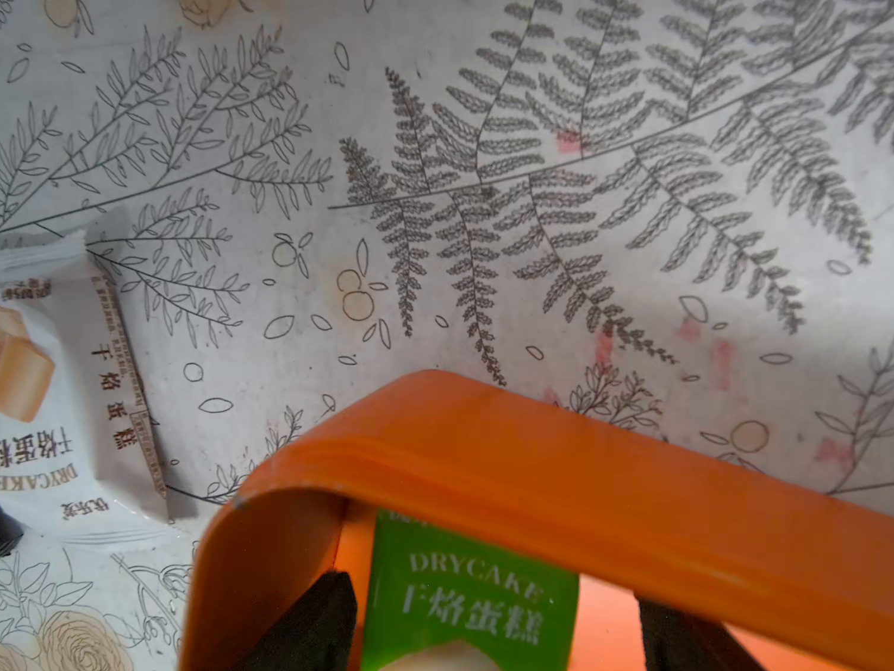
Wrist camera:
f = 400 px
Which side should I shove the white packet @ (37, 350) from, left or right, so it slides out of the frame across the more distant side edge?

left

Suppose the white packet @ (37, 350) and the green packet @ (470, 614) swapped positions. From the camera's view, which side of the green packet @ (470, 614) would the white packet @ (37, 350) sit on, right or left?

right

